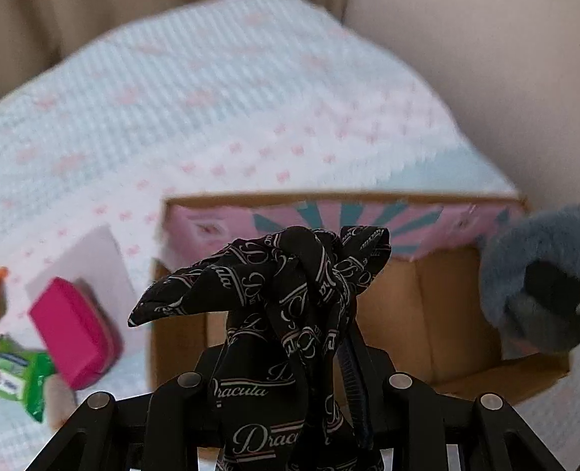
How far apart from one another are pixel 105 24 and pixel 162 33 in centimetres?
24.5

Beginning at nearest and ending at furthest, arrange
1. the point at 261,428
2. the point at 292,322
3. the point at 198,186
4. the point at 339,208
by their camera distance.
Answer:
the point at 261,428
the point at 292,322
the point at 339,208
the point at 198,186

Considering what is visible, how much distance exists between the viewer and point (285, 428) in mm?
69

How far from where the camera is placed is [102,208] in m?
0.324

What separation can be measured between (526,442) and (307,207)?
19.2 centimetres

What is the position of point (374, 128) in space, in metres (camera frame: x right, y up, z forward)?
(0.111, 0.143, 0.384)

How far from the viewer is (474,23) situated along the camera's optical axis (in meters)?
0.451

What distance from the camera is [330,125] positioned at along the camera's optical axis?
381 mm

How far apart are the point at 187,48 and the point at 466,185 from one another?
0.487 metres

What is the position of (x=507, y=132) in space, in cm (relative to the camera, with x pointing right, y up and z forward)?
(47.0, 23.1, 52.5)

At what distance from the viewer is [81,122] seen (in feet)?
1.233

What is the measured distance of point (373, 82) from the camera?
427mm

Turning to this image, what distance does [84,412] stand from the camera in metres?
0.058

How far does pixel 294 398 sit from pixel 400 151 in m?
0.364

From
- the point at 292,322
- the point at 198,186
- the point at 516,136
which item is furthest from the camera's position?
the point at 516,136

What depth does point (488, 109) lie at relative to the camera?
1.783ft

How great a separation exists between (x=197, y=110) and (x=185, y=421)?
15.85 inches

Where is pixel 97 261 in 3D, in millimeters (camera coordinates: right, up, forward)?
(-215, -26, 298)

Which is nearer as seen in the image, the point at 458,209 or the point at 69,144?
the point at 458,209

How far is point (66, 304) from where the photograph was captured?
235mm

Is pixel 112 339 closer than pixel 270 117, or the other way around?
pixel 112 339

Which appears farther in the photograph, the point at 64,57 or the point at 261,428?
the point at 64,57

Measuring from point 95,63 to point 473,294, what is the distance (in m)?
0.663
